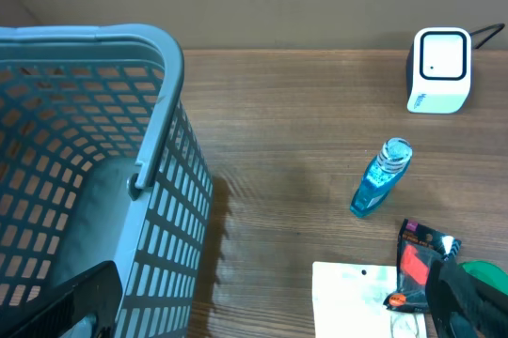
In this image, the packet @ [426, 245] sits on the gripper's right.
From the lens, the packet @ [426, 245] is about 43.8 centimeters away.
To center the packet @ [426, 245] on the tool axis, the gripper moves 21.9 centimeters to the right and 21.9 centimeters down.
